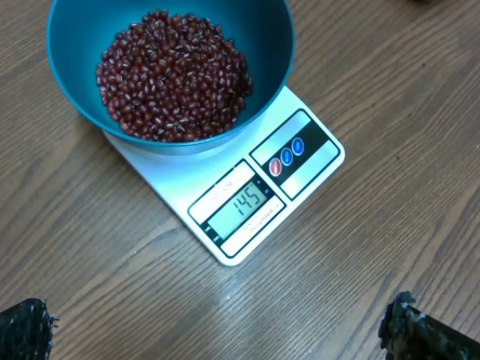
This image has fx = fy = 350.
### Where does the blue bowl at (87, 21) sit relative to the end effector, in its frame, along all three axes? No need to be exact. Tell me briefly.
4 inches left, 3 inches up and 9 inches forward to reach the blue bowl at (87, 21).

### would 5 inches of forward travel leave the gripper short of the white scale at (234, 188)
yep

### Is the white scale at (234, 188) on the left or right of the gripper as seen in the photo? Tell me briefly.
Pretty sure it's right.

